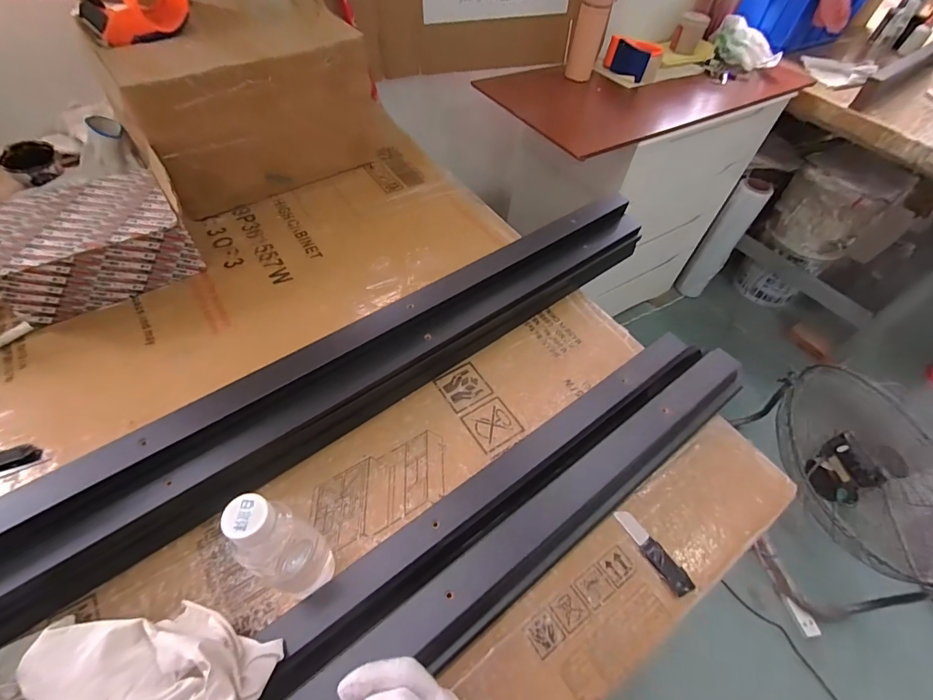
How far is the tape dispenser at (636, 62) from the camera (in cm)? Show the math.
Opposite edges: (606, 51), (659, 67)
True span across the line of sight ≈ 14.5 cm
Span in pixels = √((659 − 606)² + (67 − 51)²) = 55 px
Focal length ≈ 430 px
Distance from the camera = focal length × true span / span in pixels = 430 × 14.5 / 55 = 113.4 cm
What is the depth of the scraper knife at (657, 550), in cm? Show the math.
Opposite edges: (619, 510), (688, 593)
True span across the line of sight ≈ 12.4 cm
Span in pixels = √((688 − 619)² + (593 − 510)²) = 108 px
Distance from the camera = focal length × true span / span in pixels = 430 × 12.4 / 108 = 49.4 cm
